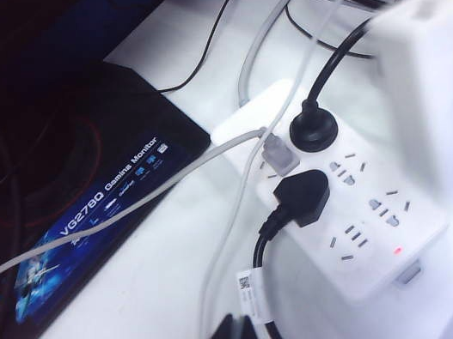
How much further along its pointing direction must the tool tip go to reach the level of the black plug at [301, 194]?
roughly 16.0 centimeters

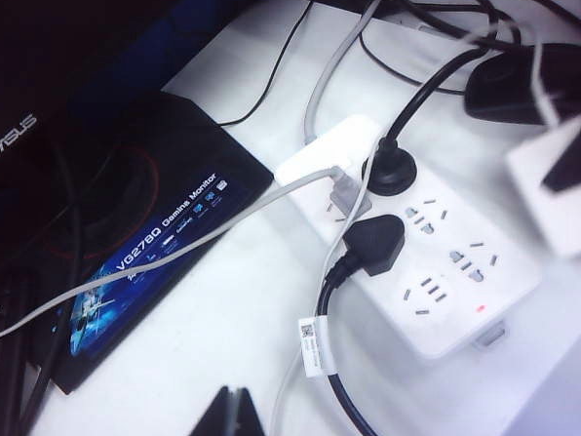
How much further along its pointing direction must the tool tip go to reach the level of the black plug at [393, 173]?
roughly 22.2 centimeters

